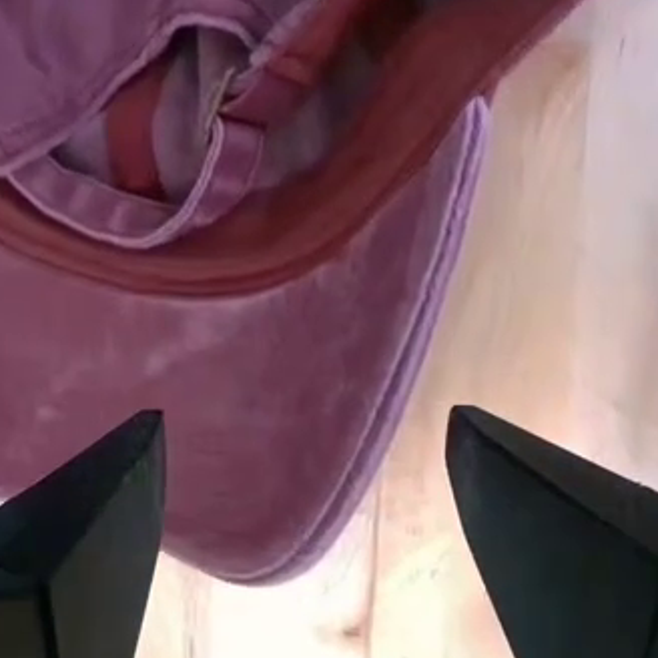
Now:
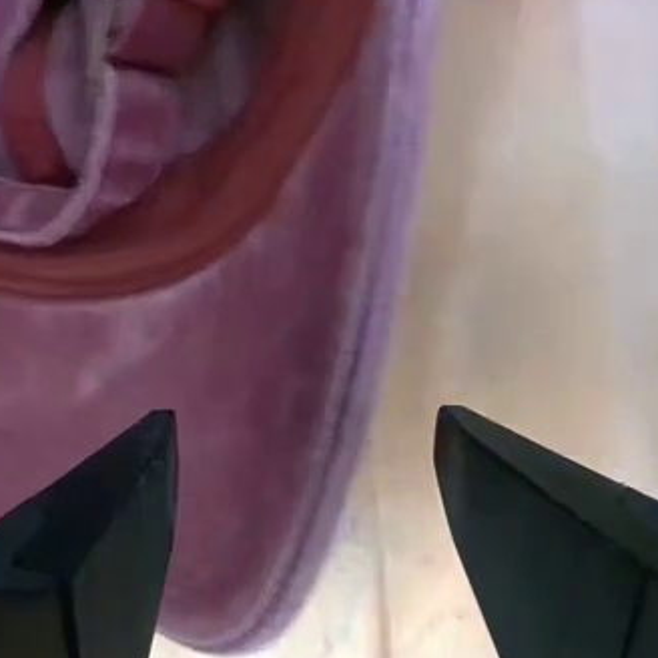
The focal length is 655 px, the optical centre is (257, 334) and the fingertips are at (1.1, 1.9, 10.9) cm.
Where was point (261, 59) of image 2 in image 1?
[338, 131]
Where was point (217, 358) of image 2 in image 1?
[268, 359]
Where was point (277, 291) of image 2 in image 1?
[333, 319]
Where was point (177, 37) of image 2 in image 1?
[276, 104]
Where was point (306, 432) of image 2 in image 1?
[348, 425]
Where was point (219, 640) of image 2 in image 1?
[252, 575]
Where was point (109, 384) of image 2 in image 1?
[174, 366]
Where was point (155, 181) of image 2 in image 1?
[233, 208]
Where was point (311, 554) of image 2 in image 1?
[343, 514]
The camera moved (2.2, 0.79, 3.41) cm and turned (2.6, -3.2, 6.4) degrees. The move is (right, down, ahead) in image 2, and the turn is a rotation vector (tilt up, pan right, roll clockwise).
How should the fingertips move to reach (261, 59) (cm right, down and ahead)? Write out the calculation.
Match in image 1: (338, 131)
Lens distortion: small
Corrected for the turn = (338, 131) rotated by (-2.6, 3.2, -6.4) degrees = (353, 152)
Disparity in y = 152 - 59 = 93 px
Pixels from centre = 152 - 334 = -182 px
Depth = (focal length * move down - pixels from centre * move ahead) / disparity = (655 * 0.79 - (-182) * 3.41) / 93 = (517.45 - (-620.62)) / 93 = 1138.07 / 93 = 12.2 cm
Right of the camera = (x - centre x) * depth / focal length = (261 - 257) * 12.2 / 655 = 0.1 cm
Down from the camera = (y - centre y) * depth / focal length = (59 - 334) * 12.2 / 655 = -5.1 cm
From the fingertips = (right, down, depth) - fingertips = (0.1, -5.1, 12.2) - (1.1, 1.9, 10.9) = (-1.0, -7.0, 1.3) cm
Between the fingers? no
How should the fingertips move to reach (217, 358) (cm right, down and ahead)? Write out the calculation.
Match in image 1: (268, 359)
Lens distortion: small
Corrected for the turn = (268, 359) rotated by (-2.6, 3.2, -6.4) degrees = (309, 385)
Disparity in x = 309 - 217 = 92 px
Pixels from centre = 309 - 257 = 52 px
Depth = (focal length * move right - pixels from centre * move ahead) / disparity = (655 * 2.2 - 52 * 3.41) / 92 = (1441 - 177.32) / 92 = 1263.68 / 92 = 13.7 cm
Right of the camera = (x - centre x) * depth / focal length = (217 - 257) * 13.7 / 655 = -0.8 cm
Down from the camera = (y - centre y) * depth / focal length = (358 - 334) * 13.7 / 655 = 0.5 cm
From the fingertips = (right, down, depth) - fingertips = (-0.8, 0.5, 13.7) - (1.1, 1.9, 10.9) = (-1.9, -1.4, 2.8) cm
Between the fingers? no
